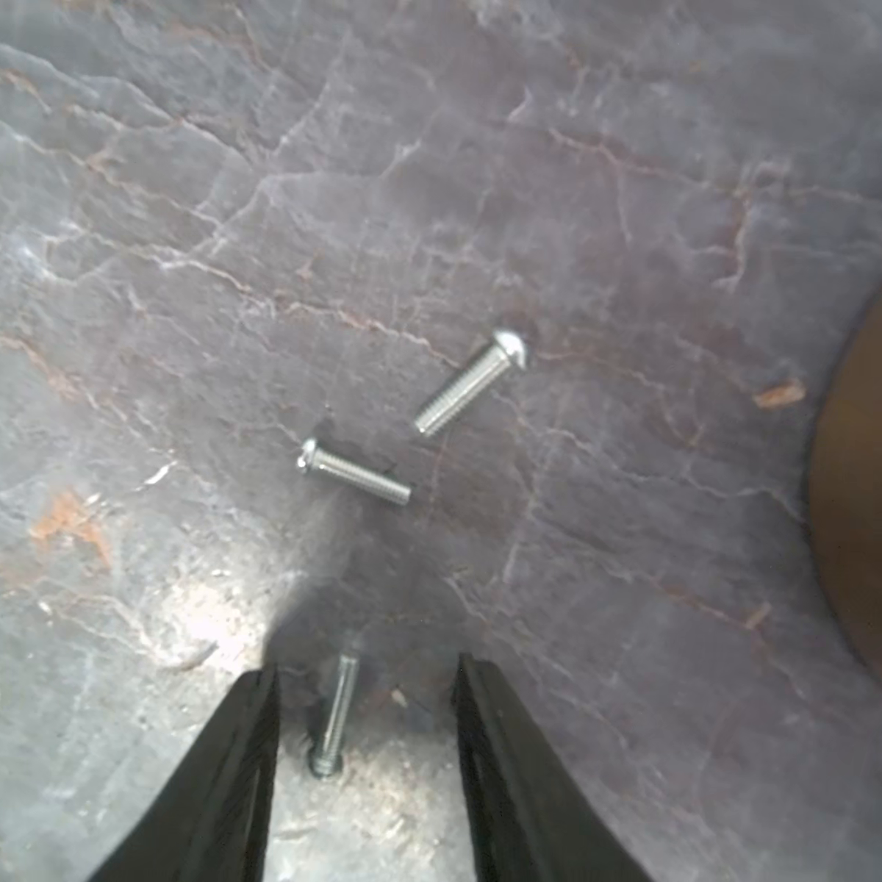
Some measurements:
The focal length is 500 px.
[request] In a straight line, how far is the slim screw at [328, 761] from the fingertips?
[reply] 1.6 cm.
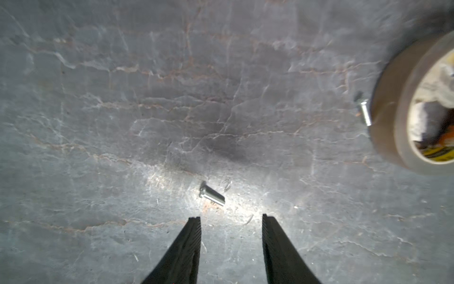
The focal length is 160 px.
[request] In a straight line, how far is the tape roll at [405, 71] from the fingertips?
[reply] 15.4 cm.
